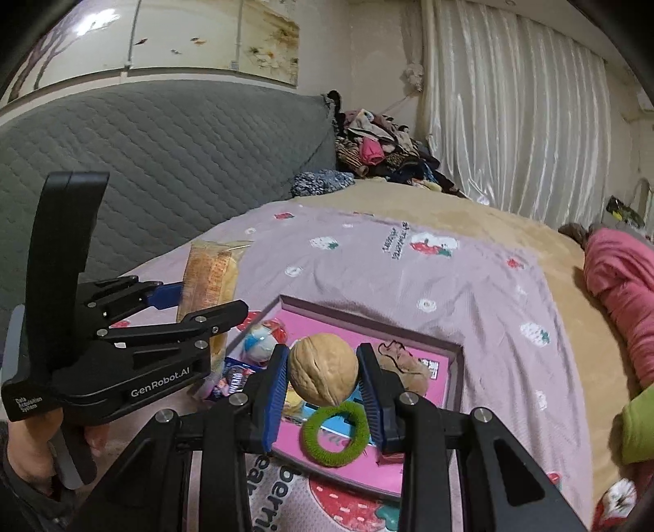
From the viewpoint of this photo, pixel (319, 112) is 51.9 in away.
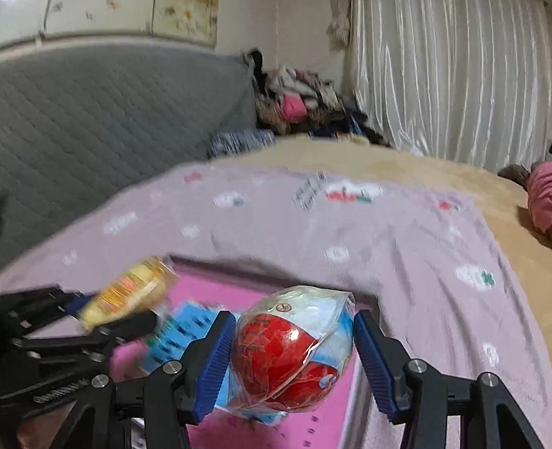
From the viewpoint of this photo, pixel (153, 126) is 34.7 in away.
